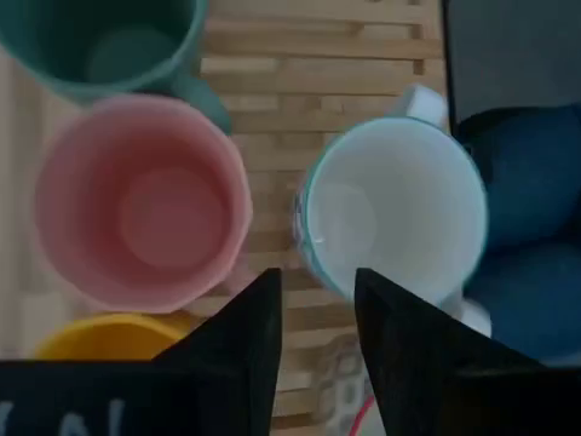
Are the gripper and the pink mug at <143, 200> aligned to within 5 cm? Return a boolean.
False

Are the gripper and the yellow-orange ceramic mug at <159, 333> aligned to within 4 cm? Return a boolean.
False

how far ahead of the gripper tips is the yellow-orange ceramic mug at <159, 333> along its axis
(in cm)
4.2

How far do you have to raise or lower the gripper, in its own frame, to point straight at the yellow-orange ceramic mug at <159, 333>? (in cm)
down by 4.5

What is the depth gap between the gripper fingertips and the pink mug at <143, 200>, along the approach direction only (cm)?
13.9

